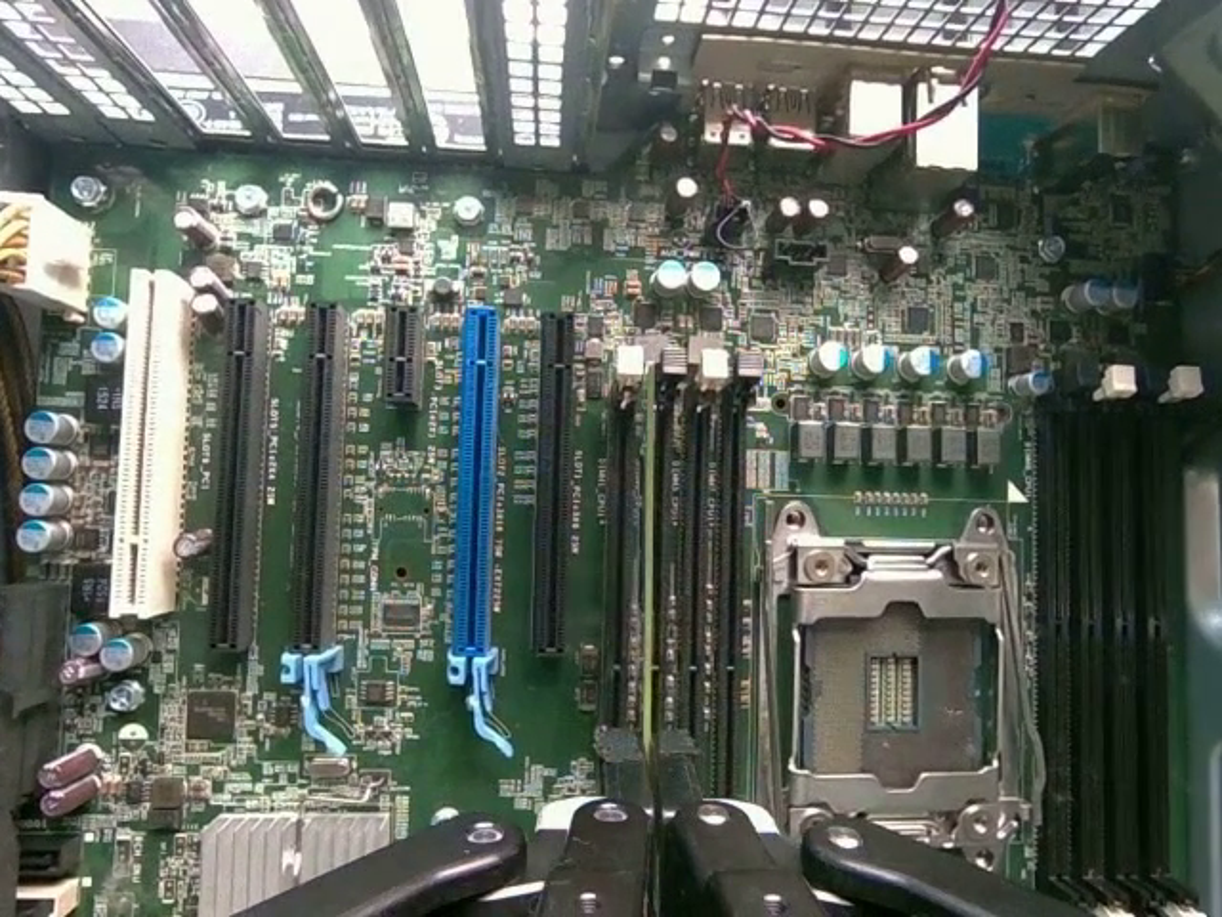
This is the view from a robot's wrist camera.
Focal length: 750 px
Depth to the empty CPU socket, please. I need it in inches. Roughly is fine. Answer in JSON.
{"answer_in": 8}
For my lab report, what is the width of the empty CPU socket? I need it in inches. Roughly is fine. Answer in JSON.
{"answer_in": 2}
